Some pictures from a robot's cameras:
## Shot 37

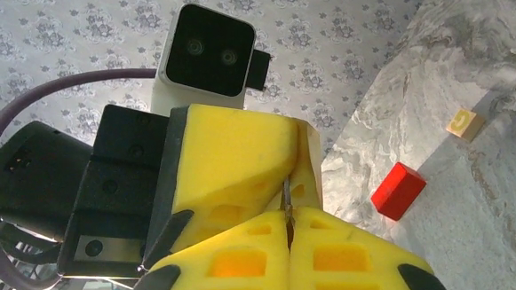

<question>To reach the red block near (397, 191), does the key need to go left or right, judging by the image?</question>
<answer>Right.</answer>
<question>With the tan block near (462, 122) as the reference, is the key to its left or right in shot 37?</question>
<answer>Left.</answer>
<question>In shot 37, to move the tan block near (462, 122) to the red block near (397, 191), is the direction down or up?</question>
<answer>Down.</answer>
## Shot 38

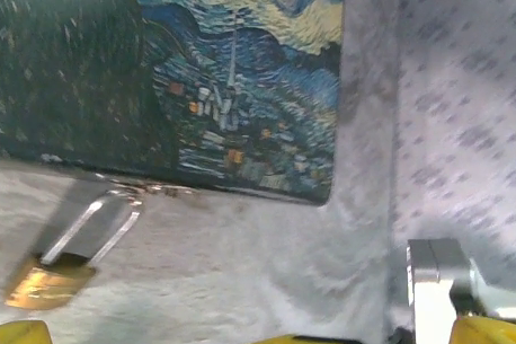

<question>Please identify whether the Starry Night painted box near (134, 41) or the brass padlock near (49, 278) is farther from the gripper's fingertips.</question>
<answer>The brass padlock.</answer>
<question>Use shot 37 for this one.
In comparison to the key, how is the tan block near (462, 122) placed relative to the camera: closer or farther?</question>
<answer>Farther.</answer>
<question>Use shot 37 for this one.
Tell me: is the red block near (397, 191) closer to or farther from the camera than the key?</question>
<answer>Farther.</answer>
